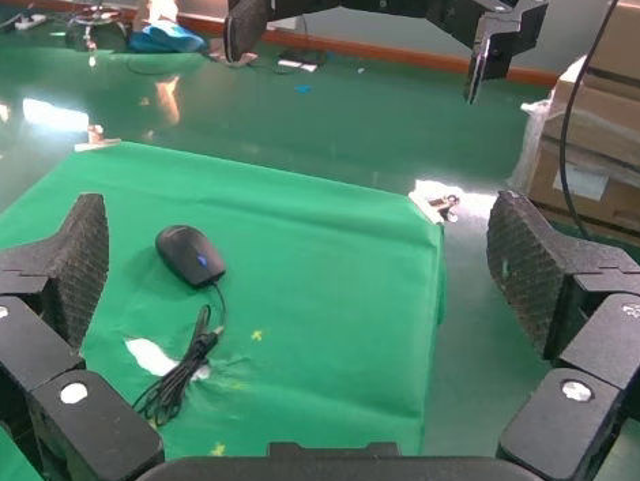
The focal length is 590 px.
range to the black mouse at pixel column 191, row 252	72.9 centimetres
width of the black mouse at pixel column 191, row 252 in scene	6.1 centimetres
